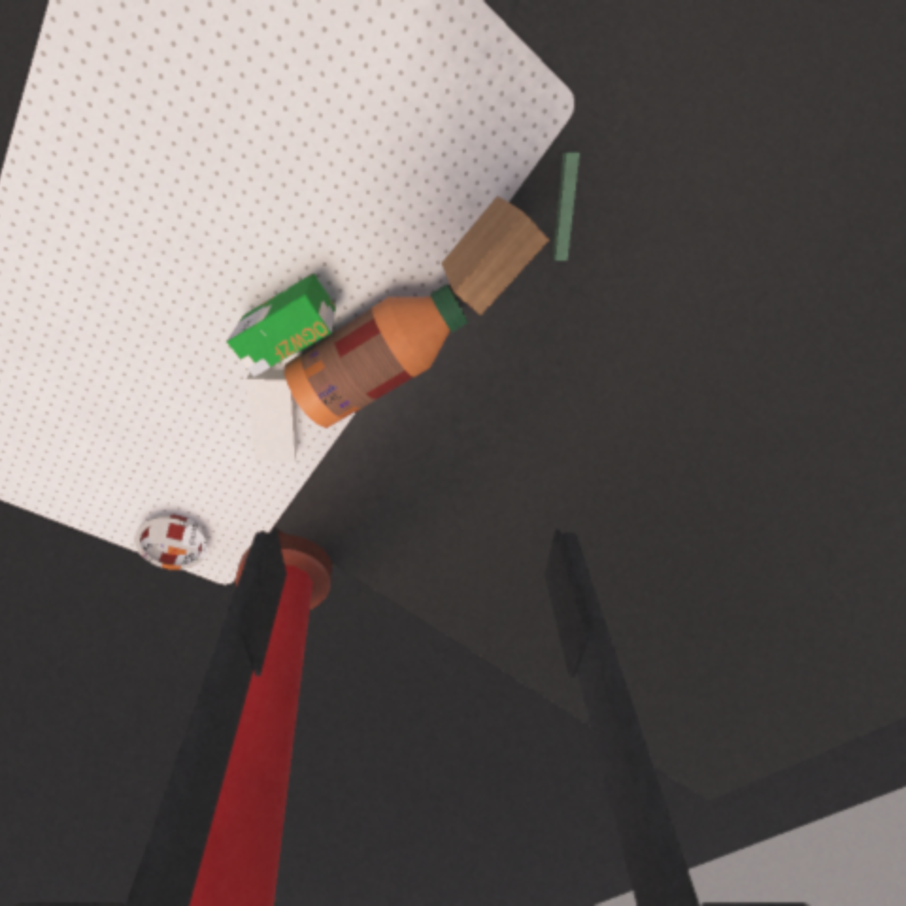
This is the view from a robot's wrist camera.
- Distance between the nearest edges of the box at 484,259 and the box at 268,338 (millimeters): 81mm
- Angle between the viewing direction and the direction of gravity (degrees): 34 degrees
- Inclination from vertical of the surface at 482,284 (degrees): 90 degrees
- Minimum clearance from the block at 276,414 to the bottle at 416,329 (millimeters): 8mm
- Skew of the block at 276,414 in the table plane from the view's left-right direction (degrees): 83 degrees
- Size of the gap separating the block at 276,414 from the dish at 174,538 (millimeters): 98mm
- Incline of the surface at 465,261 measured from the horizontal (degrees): 90 degrees
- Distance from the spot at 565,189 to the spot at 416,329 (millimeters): 134mm
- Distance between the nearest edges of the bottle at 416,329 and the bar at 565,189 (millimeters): 74mm
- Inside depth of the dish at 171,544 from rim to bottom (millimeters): 10mm
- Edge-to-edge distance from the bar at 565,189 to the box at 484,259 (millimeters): 26mm
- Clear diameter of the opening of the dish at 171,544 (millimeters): 53mm
